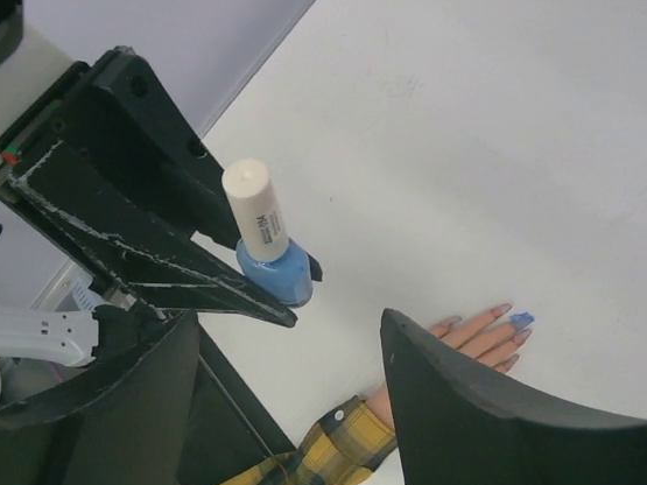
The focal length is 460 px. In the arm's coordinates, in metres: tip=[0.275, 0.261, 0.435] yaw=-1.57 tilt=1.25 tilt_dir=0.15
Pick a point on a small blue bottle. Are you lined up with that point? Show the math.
Small blue bottle: at (273, 260)
Where the gripper would land if it went straight down: (456, 393)
Offset right in the picture: about -0.014 m
Offset up in the picture: about 0.027 m
Picture right, in the arm's axes = (cos(yaw), sin(yaw)) = (cos(-1.57), sin(-1.57)) = (0.001, -1.000)
Picture up, in the arm's axes = (-sin(yaw), cos(yaw)) = (1.000, 0.001)
Move = offset right * picture right + offset up * picture up = -0.014 * (0.001, -1.000) + 0.027 * (1.000, 0.001) = (0.027, 0.014) m
Goal = tip + move = (0.275, 0.261) + (0.027, 0.014) = (0.302, 0.275) m
Distance to move = sqrt(0.027^2 + 0.014^2) = 0.030 m
Lined up (within 0.02 m)? 0.030 >= 0.02, so no
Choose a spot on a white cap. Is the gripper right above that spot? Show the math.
White cap: at (247, 184)
Where the gripper would land if it went straight down: (456, 393)
Offset right in the picture: about -0.001 m
Offset up in the picture: about 0.036 m
Picture right, in the arm's axes = (cos(yaw), sin(yaw)) = (cos(-1.57), sin(-1.57)) = (0.001, -1.000)
Picture up, in the arm's axes = (-sin(yaw), cos(yaw)) = (1.000, 0.001)
Move = offset right * picture right + offset up * picture up = -0.001 * (0.001, -1.000) + 0.036 * (1.000, 0.001) = (0.036, 0.001) m
Goal = tip + move = (0.275, 0.261) + (0.036, 0.001) = (0.311, 0.262) m
Distance to move = sqrt(0.036^2 + 0.001^2) = 0.036 m
Lined up (within 0.02 m)? 0.036 >= 0.02, so no
